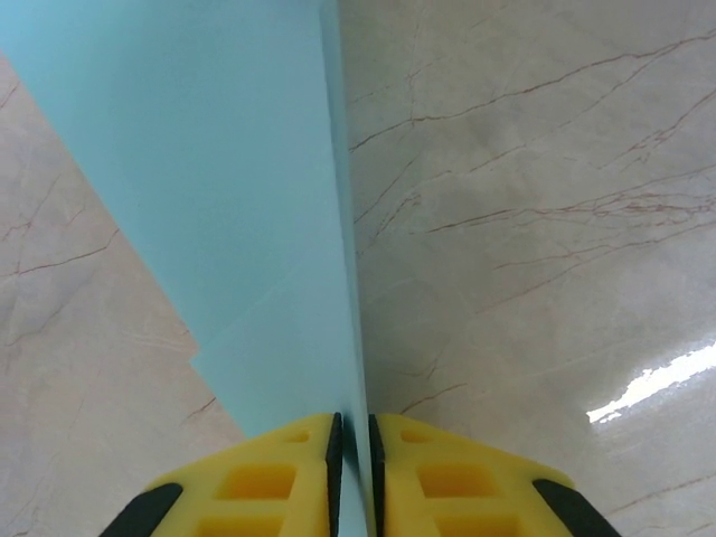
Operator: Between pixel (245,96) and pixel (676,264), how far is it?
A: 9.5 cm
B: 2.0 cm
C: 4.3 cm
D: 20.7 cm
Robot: A: 9.5 cm
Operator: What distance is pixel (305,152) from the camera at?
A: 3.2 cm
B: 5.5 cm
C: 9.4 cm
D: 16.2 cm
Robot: C: 9.4 cm
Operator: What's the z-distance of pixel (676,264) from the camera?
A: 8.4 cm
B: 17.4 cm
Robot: A: 8.4 cm
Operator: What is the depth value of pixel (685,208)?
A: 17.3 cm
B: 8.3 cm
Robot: B: 8.3 cm
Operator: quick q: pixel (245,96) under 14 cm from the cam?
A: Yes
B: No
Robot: A: Yes
